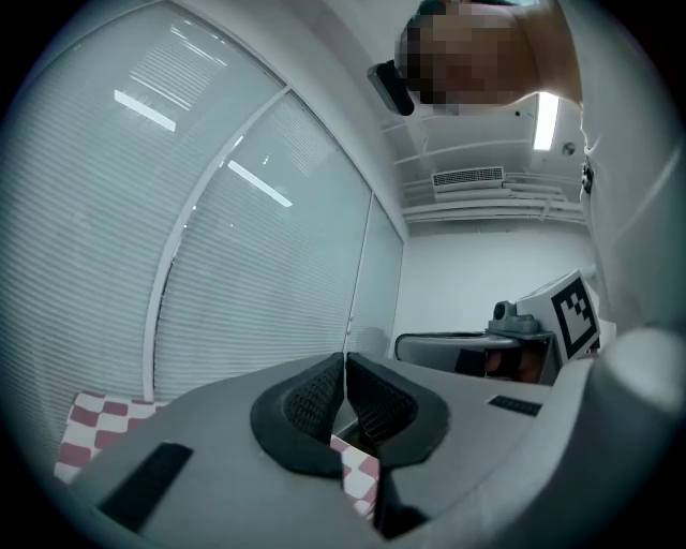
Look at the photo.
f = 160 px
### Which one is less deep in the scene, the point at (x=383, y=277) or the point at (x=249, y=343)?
the point at (x=249, y=343)

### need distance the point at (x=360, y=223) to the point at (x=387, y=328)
116 centimetres

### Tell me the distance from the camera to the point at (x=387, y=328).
171 centimetres

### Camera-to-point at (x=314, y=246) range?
90 centimetres

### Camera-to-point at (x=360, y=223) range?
128 centimetres

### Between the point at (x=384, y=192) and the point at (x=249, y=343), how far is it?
173 centimetres

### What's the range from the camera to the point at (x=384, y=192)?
158 centimetres

